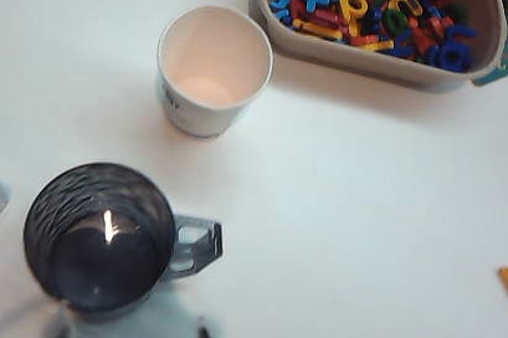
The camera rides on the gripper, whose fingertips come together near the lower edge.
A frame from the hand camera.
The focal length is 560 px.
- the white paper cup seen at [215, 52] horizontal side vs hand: right
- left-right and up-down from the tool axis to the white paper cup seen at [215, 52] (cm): 2.4 right, 9.1 down
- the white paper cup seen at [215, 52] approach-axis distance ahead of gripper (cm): 30.3
